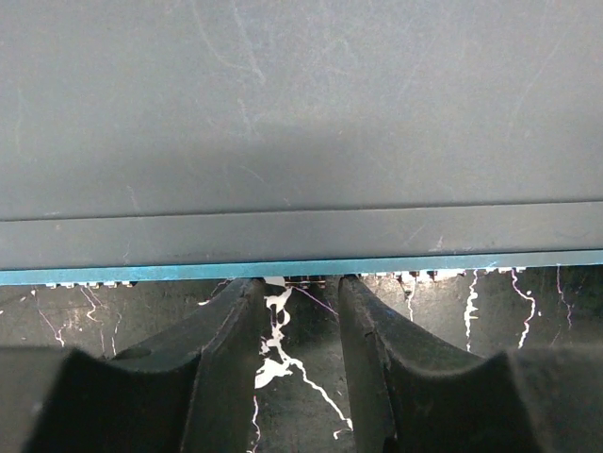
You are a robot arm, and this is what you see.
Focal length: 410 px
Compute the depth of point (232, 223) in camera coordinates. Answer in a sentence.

Judging by eye, point (232, 223) is 0.125 metres from the camera.

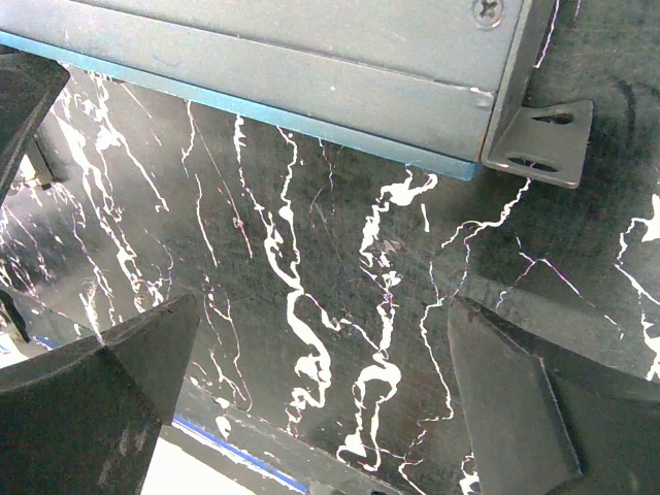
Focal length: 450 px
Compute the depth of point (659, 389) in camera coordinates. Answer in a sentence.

Judging by eye, point (659, 389) is 0.068 metres from the camera.

